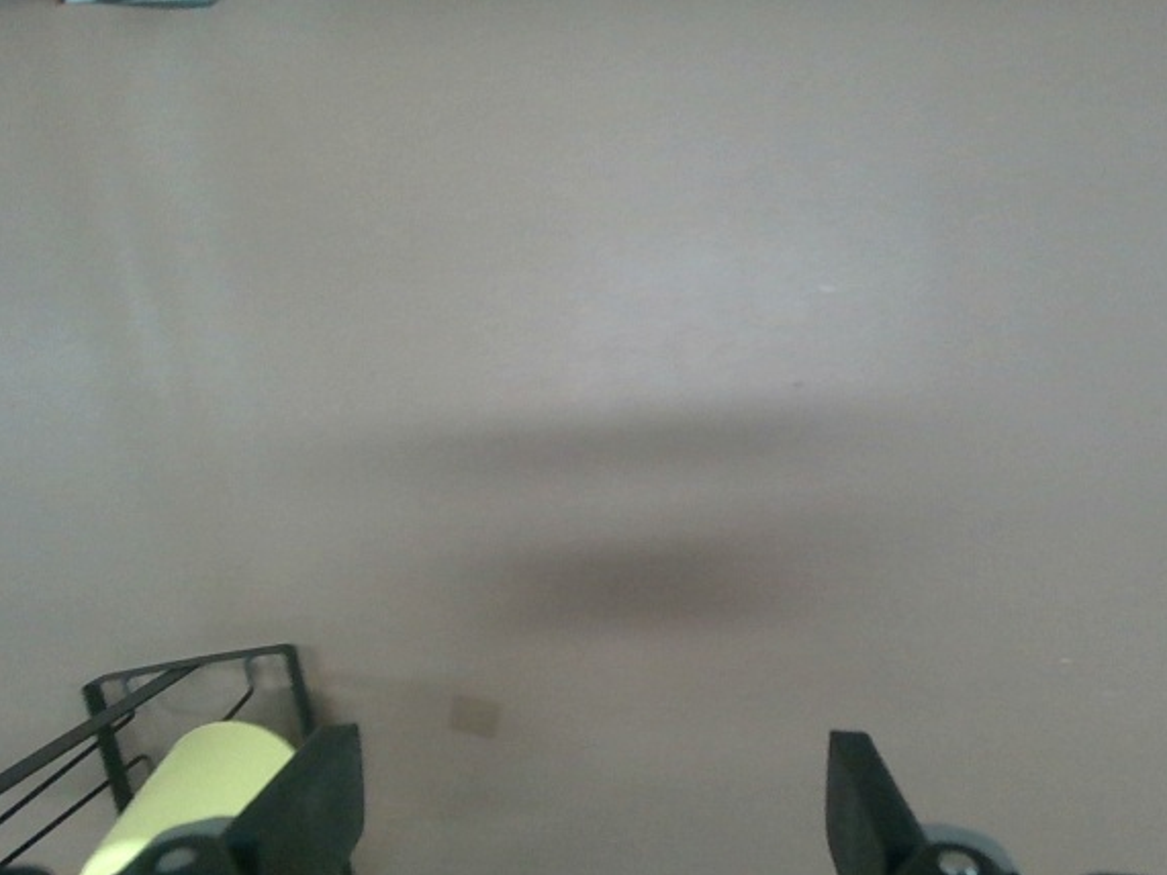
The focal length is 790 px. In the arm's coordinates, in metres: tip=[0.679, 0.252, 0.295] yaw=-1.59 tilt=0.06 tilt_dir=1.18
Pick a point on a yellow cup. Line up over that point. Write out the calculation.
Yellow cup: pixel (172, 816)
Going straight down, the gripper lands at: (660, 513)
Error right in the image ≈ -0.199 m
Error up in the image ≈ -0.102 m
Image right, in the arm's axes = (cos(yaw), sin(yaw)) = (cos(-1.59), sin(-1.59)) = (-0.019, -1.000)
Image up, in the arm's axes = (-sin(yaw), cos(yaw)) = (1.000, -0.019)
Move = error right × image right + error up × image up = -0.199 × (-0.019, -1.000) + (-0.102) × (1.000, -0.019) = (-0.098, 0.201) m
Goal = tip + move = (0.679, 0.252) + (-0.098, 0.201) = (0.581, 0.453) m
Length of the move = √((-0.098)² + 0.201²) = 0.224 m
Lined up before the move (within 0.02 m)? 0.224 ≥ 0.02, so no
